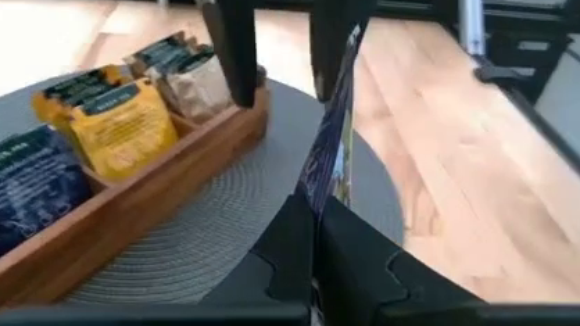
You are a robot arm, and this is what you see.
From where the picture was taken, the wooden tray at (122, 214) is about 0.263 meters away.
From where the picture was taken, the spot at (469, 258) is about 0.313 meters away.
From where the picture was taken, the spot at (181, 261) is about 0.281 meters away.
